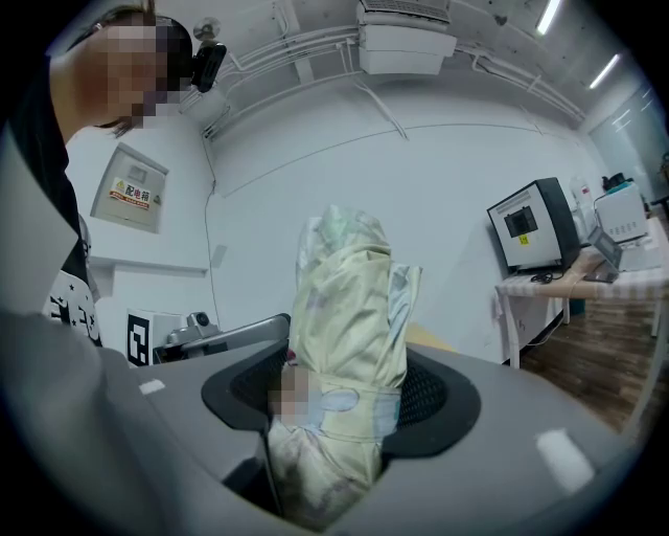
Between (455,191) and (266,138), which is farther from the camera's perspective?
(266,138)

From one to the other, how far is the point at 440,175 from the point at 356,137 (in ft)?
2.37

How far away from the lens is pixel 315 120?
3.774 feet

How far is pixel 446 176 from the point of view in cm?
94.8

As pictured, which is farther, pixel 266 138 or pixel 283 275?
pixel 266 138

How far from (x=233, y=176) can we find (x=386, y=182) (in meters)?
1.33

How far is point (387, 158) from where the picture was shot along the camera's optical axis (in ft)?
3.37

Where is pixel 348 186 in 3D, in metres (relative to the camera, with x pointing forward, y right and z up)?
(1.043, 0.089, 0.546)

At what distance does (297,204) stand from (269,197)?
0.26 metres

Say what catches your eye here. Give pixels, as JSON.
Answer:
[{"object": "umbrella", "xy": [347, 347]}]

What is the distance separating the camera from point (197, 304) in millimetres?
883

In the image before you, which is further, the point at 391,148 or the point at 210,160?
the point at 210,160

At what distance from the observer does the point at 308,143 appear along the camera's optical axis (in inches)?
44.44

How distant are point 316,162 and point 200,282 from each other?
4.151ft

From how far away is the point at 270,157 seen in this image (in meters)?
1.16

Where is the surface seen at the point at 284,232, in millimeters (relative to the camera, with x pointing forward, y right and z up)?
(1072, -360, 223)

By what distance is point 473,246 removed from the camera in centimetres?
87.0

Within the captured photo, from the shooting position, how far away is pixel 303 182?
1096mm
